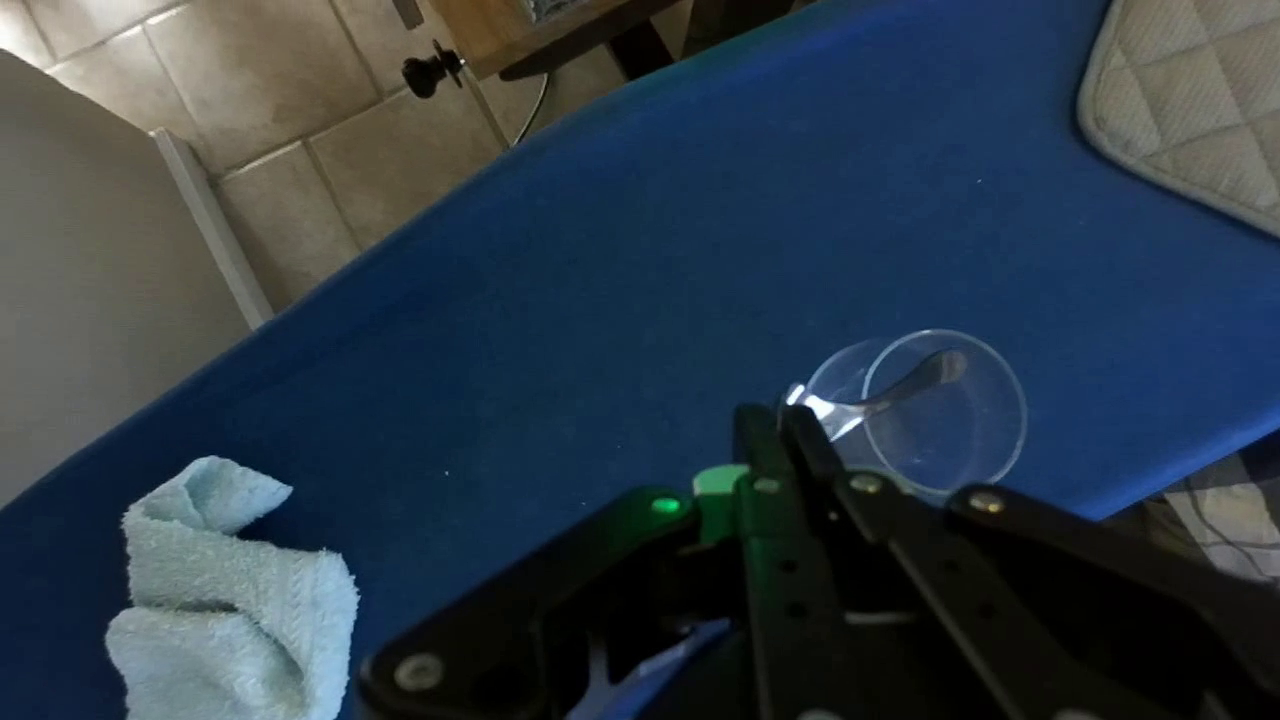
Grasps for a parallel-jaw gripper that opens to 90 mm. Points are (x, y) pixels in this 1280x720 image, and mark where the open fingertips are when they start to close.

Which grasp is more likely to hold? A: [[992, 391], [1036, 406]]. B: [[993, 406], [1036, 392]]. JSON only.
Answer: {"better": "B", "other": "slips"}

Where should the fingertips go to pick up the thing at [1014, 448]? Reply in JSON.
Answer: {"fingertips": [[987, 401], [1037, 387]]}

